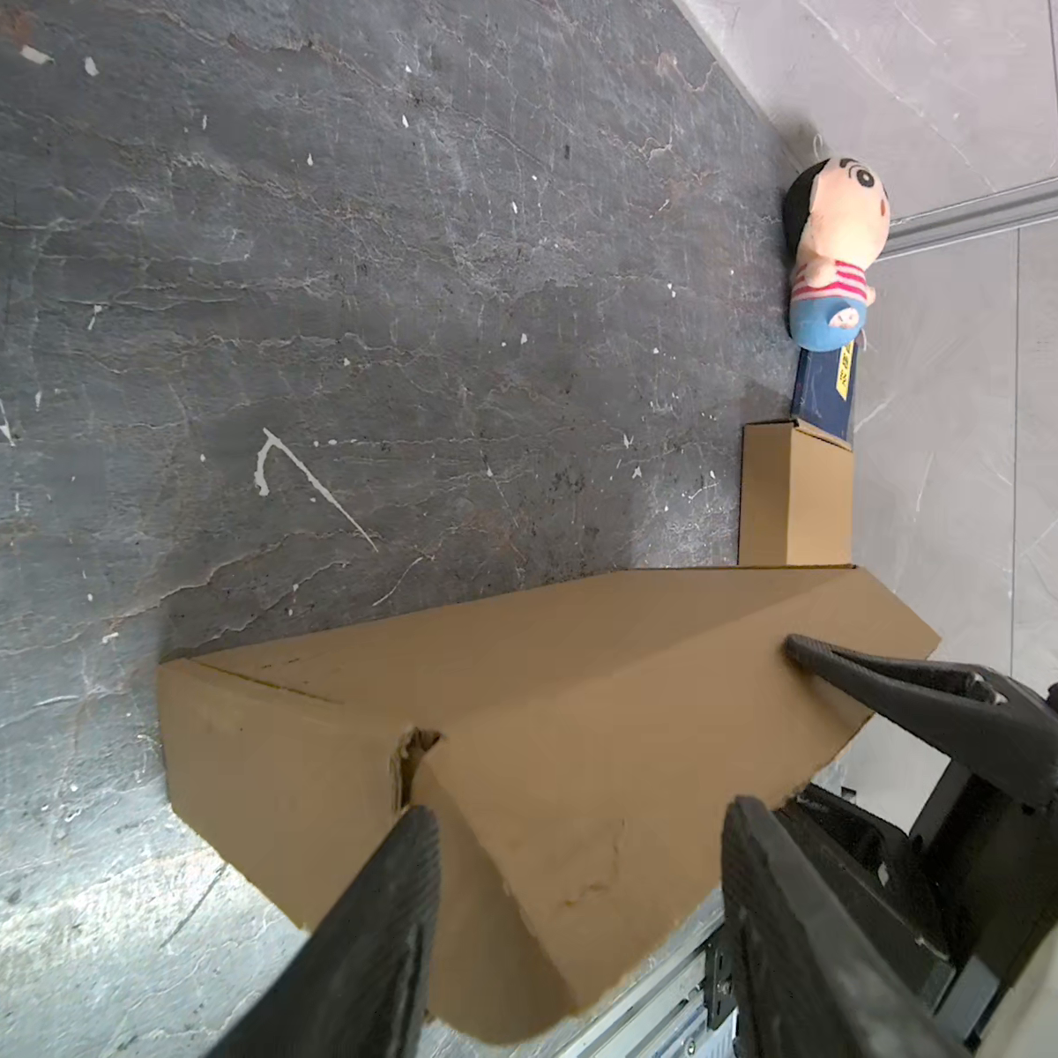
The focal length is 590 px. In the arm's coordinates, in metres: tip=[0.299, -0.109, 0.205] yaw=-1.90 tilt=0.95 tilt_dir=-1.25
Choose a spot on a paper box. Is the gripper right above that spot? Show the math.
Paper box: pixel (563, 733)
Where the gripper would land: (492, 805)
Offset right in the picture ≈ 0.023 m
Offset up in the picture ≈ 0.006 m
Picture right, in the arm's axes = (cos(yaw), sin(yaw)) = (cos(-1.90), sin(-1.90)) = (-0.323, -0.946)
Picture up, in the arm's axes = (-sin(yaw), cos(yaw)) = (0.946, -0.323)
Move = offset right × picture right + offset up × picture up = 0.023 × (-0.323, -0.946) + 0.006 × (0.946, -0.323) = (-0.002, -0.024) m
Goal = tip + move = (0.299, -0.109) + (-0.002, -0.024) = (0.297, -0.133) m
Length of the move = √((-0.002)² + (-0.024)²) = 0.024 m
Lined up (within 0.02 m)? 0.024 ≥ 0.02, so no
